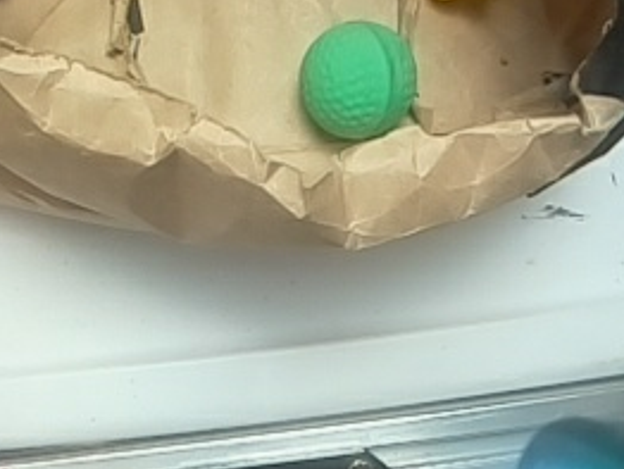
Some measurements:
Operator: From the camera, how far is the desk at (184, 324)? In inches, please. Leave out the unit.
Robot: 11
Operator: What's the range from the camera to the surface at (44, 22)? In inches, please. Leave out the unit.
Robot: 11
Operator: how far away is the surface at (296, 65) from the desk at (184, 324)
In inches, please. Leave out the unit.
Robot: 4
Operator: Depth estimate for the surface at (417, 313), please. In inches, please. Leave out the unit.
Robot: 12
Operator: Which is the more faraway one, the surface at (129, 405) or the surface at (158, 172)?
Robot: surface at (129, 405)
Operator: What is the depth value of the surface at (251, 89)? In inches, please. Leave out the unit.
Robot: 11
